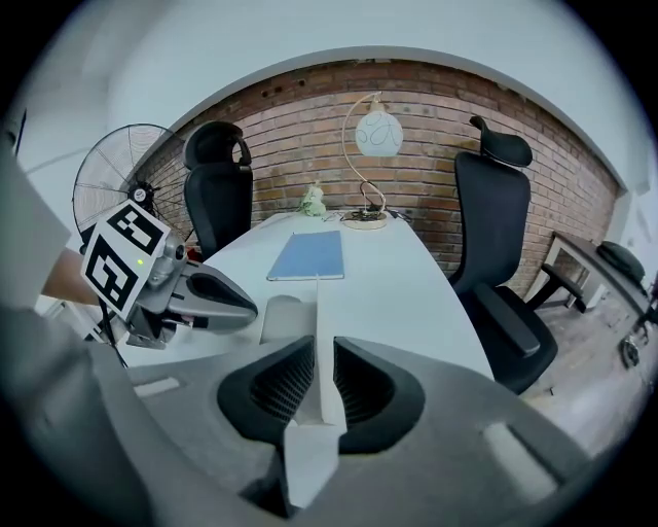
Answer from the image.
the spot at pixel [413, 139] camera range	527mm
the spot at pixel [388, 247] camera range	374mm
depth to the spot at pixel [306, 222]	590mm
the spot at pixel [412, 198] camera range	662mm
